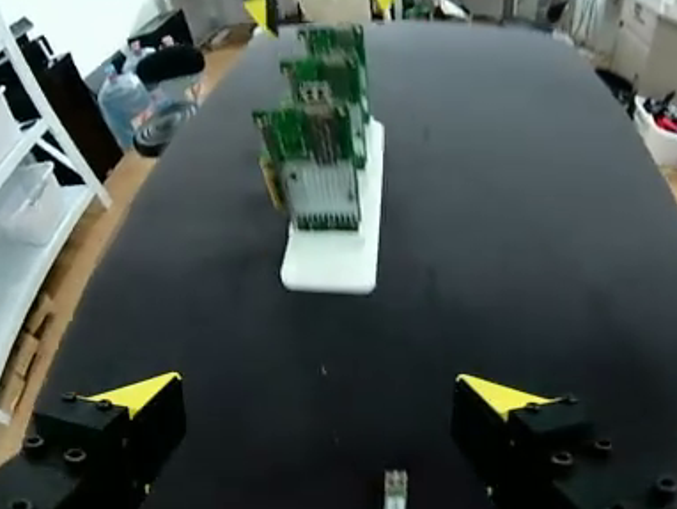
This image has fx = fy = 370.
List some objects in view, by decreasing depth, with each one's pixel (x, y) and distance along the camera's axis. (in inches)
clear plastic water bottle: [124, 103], 67.8 in
white plastic stand: [314, 261], 12.8 in

